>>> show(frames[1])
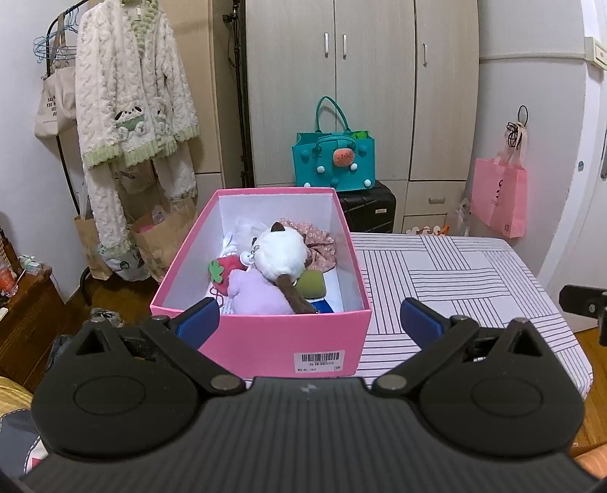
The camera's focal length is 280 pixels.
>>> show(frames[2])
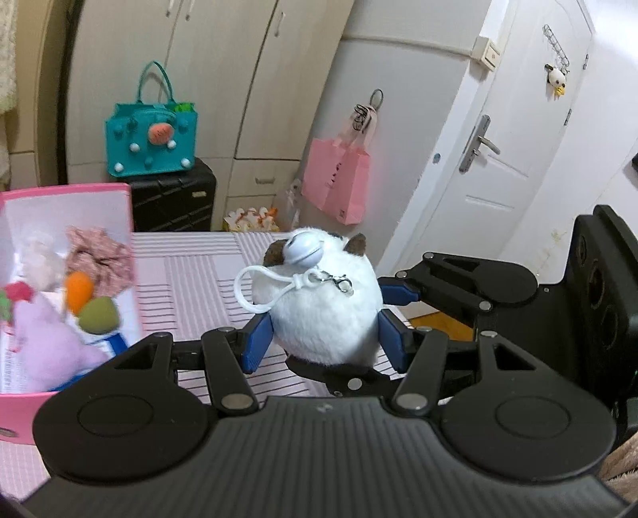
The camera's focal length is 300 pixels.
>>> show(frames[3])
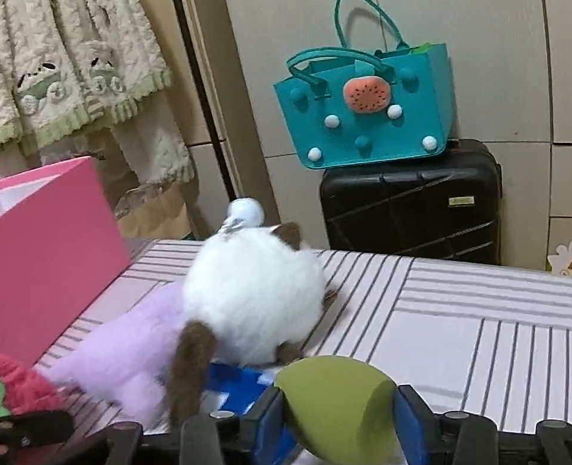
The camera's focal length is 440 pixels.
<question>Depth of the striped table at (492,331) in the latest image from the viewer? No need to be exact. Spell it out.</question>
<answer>nine inches</answer>
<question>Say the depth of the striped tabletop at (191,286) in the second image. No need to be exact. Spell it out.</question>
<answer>fifteen inches</answer>
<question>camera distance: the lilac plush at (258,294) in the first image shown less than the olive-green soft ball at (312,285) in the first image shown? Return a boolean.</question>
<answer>true</answer>
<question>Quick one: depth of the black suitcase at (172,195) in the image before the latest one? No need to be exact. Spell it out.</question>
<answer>thirty-five inches</answer>
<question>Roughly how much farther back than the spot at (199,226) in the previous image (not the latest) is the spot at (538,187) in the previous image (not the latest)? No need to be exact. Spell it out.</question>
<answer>eleven inches</answer>
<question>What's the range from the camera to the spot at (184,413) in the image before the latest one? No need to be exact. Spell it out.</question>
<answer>two inches</answer>
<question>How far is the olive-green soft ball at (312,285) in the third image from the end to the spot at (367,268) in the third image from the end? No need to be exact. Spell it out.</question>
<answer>five inches</answer>
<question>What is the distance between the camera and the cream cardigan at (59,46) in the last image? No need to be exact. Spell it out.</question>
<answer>thirty-six inches</answer>
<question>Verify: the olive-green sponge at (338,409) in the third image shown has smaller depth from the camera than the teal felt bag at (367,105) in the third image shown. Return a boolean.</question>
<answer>true</answer>
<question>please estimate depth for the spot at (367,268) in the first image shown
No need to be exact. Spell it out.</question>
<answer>eighteen inches</answer>
